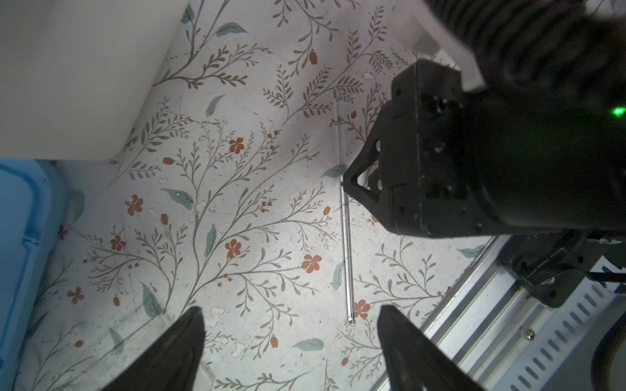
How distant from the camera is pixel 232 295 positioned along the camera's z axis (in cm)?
20.3

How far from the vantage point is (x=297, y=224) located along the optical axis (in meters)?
0.20

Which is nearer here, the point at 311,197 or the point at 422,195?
the point at 422,195

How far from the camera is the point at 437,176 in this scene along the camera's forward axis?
8.4 centimetres

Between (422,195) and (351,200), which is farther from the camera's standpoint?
(351,200)

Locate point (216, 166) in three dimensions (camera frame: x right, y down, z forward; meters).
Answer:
(-0.071, -0.023, 0.199)

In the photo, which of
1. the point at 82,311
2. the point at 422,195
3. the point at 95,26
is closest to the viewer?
the point at 422,195

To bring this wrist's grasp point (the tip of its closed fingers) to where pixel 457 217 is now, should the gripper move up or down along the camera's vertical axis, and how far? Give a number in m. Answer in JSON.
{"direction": "up", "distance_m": 0.042}

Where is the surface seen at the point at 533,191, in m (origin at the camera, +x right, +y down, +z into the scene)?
(0.077, -0.001, 0.070)

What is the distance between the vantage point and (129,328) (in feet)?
0.66

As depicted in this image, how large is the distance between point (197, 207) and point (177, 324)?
0.423 ft

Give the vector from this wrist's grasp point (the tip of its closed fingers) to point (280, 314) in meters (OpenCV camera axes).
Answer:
(-0.012, 0.056, 0.111)

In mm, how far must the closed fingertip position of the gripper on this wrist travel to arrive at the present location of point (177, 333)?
44

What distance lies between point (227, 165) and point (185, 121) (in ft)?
0.17

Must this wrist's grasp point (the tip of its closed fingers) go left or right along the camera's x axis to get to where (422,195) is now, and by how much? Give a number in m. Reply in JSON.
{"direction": "right", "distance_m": 0.049}

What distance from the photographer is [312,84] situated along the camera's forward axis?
0.20 meters

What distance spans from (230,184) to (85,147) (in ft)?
0.34

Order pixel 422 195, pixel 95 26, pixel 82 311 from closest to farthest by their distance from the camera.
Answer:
pixel 422 195
pixel 95 26
pixel 82 311

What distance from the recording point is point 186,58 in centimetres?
19.5

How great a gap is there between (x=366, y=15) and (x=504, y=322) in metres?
0.30

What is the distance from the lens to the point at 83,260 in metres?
0.20

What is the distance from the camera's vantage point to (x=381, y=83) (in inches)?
7.98

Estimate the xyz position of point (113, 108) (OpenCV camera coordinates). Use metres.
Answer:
(-0.134, -0.060, 0.162)

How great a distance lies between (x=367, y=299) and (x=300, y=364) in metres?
0.09

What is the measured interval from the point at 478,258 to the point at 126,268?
332 millimetres

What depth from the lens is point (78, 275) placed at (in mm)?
197
